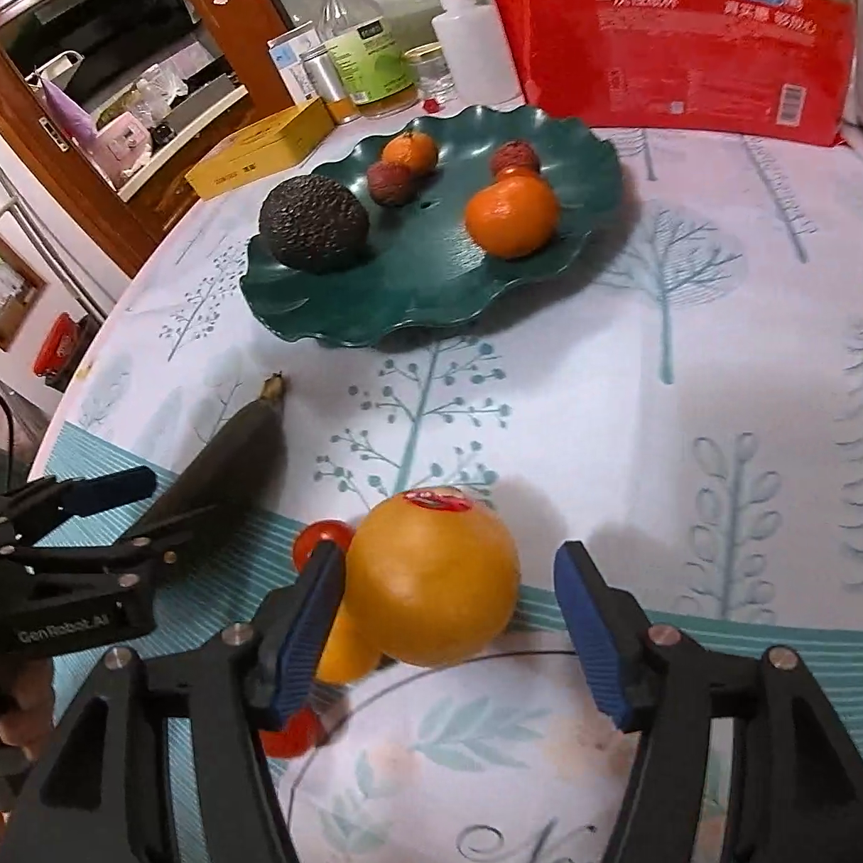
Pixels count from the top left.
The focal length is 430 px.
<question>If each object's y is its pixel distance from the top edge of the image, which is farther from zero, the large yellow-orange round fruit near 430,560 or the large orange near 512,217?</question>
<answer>the large yellow-orange round fruit</answer>
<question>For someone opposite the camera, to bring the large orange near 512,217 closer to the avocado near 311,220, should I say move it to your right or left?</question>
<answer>right</answer>
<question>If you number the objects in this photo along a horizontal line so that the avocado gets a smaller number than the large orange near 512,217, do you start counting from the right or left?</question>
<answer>left</answer>
